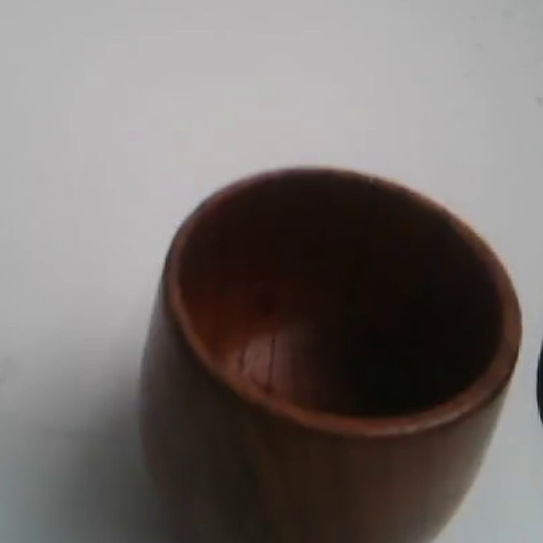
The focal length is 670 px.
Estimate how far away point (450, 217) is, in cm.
14.0
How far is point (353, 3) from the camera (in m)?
0.397
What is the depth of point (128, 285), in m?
0.219
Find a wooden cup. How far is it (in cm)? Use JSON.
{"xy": [334, 340], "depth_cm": 16.9}
